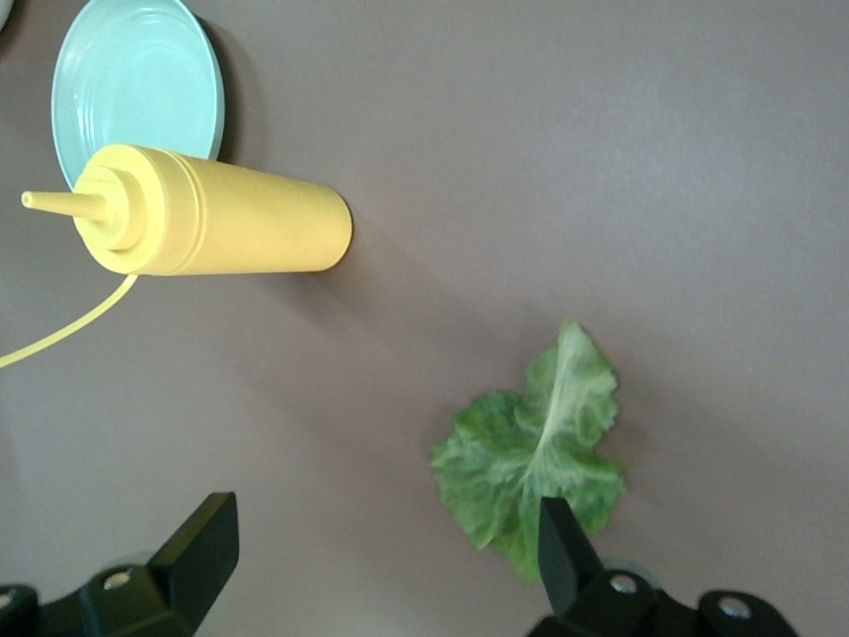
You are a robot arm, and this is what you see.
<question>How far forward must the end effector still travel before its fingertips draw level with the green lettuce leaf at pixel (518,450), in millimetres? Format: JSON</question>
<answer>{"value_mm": 162}</answer>
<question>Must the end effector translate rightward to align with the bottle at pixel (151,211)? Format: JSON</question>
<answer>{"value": false}</answer>
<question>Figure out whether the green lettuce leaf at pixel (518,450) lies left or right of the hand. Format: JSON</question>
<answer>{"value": "right"}</answer>
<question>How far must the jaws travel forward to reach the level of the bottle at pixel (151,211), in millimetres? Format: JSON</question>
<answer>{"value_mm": 82}</answer>
